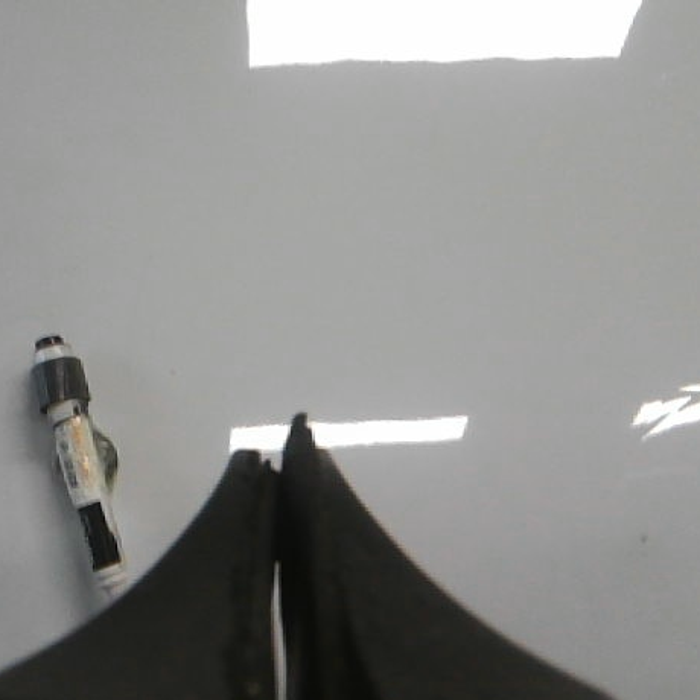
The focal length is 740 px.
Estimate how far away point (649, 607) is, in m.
0.38
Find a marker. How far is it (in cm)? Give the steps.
Location: (79, 460)
Endpoints: (46, 337), (123, 567)
Apparent size = √((123 - 46)² + (567 - 337)²) = 243 px
Real size ≈ 11.4 cm
Depth = focal length × real size / apparent size = 740 × 11.4 / 243 = 34.7 cm
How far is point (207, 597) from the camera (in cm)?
7.7
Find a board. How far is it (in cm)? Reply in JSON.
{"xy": [480, 227], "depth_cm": 42.0}
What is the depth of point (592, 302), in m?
0.42
